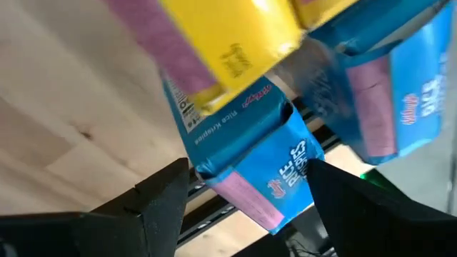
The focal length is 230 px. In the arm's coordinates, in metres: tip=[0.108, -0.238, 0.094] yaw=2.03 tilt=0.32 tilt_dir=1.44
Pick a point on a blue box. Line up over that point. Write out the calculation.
Blue box: pixel (249, 154)
Spot straight below the gripper: (255, 168)
Gap right in the picture ≈ -0.007 m
Gap up in the picture ≈ 0.017 m
Picture right, in the arm's axes = (cos(yaw), sin(yaw)) = (cos(2.03), sin(2.03)) = (-0.443, 0.896)
Picture up, in the arm's axes = (-sin(yaw), cos(yaw)) = (-0.896, -0.443)
Move = gap right · picture right + gap up · picture up = -0.007 · (-0.443, 0.896) + 0.017 · (-0.896, -0.443) = (-0.012, -0.014) m
New position = tip + move = (0.108, -0.238) + (-0.012, -0.014) = (0.096, -0.252) m
Distance to move = √((-0.012)² + (-0.014)²) = 0.018 m
Already lined up (within 0.02 m)? 0.018 < 0.02, so yes
